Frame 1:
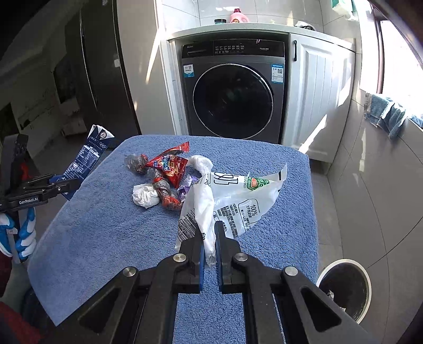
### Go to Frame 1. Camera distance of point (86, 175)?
I'd estimate 21.0 centimeters.

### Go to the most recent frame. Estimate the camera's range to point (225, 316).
Maybe 15.4 centimeters.

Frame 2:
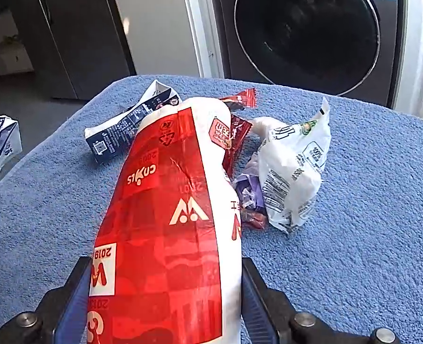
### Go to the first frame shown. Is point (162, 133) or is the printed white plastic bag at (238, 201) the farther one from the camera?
Point (162, 133) is deeper.

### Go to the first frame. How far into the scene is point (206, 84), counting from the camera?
Estimated at 82.2 centimeters.

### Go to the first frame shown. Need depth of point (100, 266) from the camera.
Roughly 20.8 centimeters from the viewpoint.

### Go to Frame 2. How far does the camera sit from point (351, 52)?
About 78.2 centimeters.

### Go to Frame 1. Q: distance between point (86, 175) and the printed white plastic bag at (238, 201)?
approx 23.8 centimeters

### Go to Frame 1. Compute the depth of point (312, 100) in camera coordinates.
Roughly 70.2 centimeters from the viewpoint.

